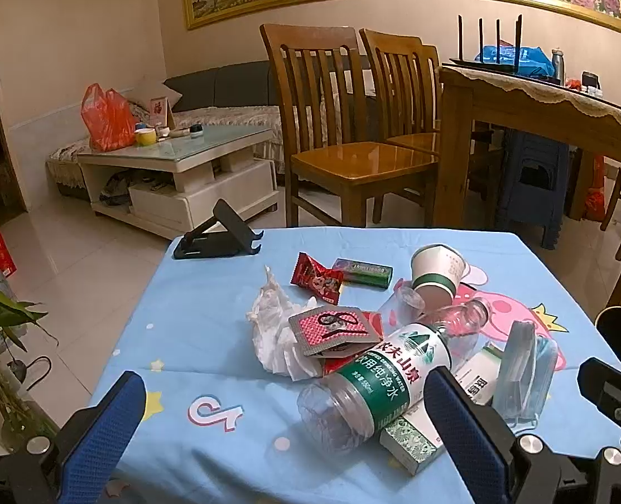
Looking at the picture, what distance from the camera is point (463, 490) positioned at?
0.670ft

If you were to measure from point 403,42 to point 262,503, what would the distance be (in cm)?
175.0

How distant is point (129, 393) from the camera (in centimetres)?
9.1

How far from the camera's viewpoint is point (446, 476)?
0.22m

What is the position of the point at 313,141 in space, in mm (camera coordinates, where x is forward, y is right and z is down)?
(1288, 18, -432)

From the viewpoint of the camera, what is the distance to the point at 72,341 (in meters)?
0.99

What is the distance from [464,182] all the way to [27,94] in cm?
333.7

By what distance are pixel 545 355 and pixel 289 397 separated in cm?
24.9

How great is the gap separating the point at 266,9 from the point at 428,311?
3.02 metres

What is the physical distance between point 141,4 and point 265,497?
4.18 meters

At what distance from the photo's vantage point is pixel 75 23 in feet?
7.01

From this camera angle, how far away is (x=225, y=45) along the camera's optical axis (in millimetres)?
2769

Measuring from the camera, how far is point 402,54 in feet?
4.56

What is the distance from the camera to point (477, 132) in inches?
63.42

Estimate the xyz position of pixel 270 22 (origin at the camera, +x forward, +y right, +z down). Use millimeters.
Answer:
(2461, -294, -1999)

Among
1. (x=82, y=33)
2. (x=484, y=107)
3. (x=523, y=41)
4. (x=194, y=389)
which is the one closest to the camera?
(x=194, y=389)

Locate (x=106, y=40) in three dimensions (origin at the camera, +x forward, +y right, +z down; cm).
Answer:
(250.7, -196.6, -219.1)

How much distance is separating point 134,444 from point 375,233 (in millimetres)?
473

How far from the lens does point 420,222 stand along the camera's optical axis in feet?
5.40

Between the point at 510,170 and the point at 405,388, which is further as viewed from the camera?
the point at 510,170

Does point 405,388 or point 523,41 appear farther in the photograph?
point 523,41

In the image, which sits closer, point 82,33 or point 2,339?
point 2,339

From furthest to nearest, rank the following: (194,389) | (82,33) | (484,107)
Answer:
(82,33), (484,107), (194,389)
